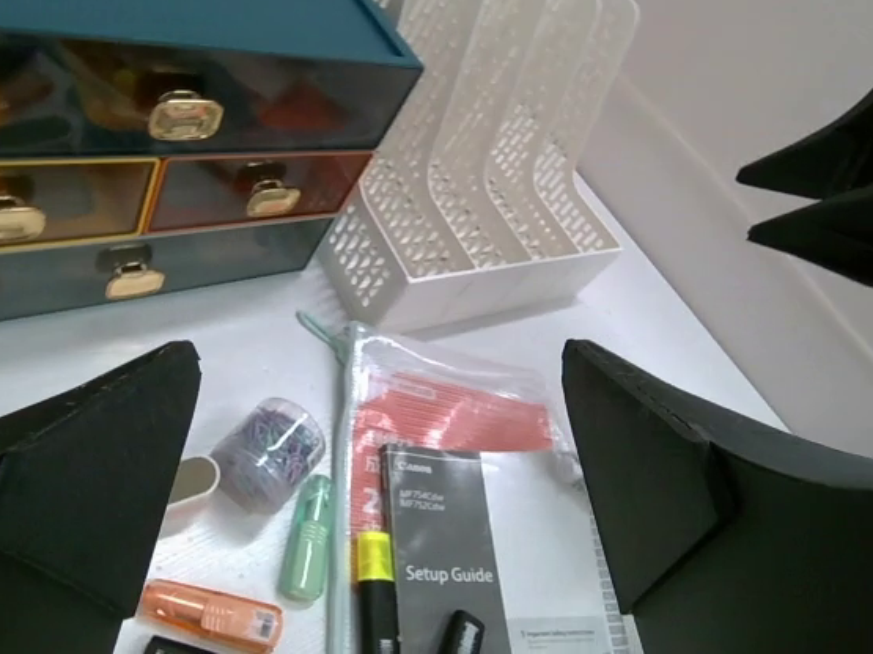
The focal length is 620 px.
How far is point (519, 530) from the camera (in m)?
0.482
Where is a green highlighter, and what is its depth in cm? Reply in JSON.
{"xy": [305, 563], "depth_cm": 39.9}
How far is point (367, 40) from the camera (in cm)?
40.3
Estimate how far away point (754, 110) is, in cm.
77.7
